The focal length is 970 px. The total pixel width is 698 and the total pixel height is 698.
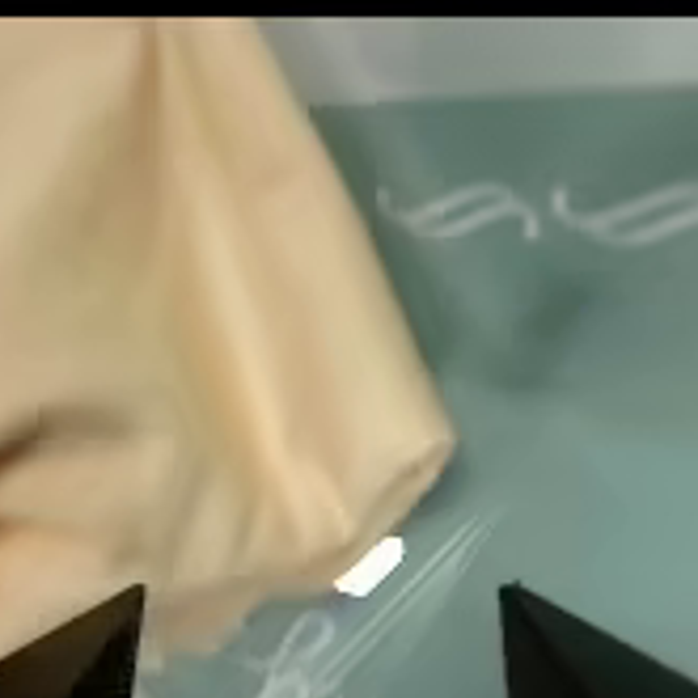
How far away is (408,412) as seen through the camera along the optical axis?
18.2 cm

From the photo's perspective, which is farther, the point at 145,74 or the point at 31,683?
the point at 145,74

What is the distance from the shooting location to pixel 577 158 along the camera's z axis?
0.16 metres

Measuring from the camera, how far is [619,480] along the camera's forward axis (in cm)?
17.5

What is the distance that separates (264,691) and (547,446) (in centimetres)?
11.6

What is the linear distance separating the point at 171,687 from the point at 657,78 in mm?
208

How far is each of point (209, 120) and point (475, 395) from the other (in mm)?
73

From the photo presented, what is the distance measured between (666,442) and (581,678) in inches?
1.72

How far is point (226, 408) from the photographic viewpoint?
19.1 centimetres

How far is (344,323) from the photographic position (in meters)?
0.18

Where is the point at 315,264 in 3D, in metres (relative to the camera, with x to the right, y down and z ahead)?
(-0.006, -0.016, 0.183)

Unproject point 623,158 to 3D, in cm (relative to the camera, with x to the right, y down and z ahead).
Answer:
(4.4, -3.0, 15.9)

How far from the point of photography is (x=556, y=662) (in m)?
0.16

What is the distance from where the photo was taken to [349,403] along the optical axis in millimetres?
185

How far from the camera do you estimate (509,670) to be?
0.19 meters

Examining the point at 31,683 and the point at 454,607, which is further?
the point at 454,607

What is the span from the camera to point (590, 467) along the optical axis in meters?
0.18

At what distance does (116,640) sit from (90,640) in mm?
10

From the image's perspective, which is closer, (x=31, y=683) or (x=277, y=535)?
(x=31, y=683)

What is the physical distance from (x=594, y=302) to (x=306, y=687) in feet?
0.42

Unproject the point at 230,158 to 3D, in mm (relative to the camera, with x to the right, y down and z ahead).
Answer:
(-23, -36, 188)
